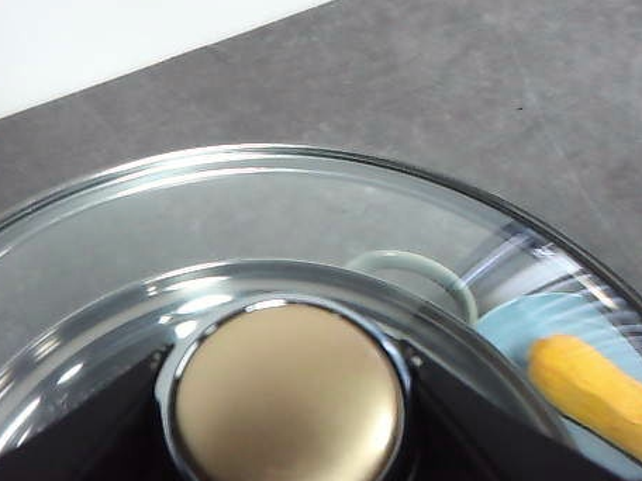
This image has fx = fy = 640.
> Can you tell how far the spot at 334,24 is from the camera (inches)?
roughly 29.3 inches
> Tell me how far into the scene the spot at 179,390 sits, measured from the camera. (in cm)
roughly 9.7 centimetres
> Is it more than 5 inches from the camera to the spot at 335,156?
yes
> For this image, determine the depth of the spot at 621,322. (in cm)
roughly 16.1 centimetres
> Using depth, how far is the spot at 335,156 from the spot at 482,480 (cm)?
roughly 11.8 centimetres
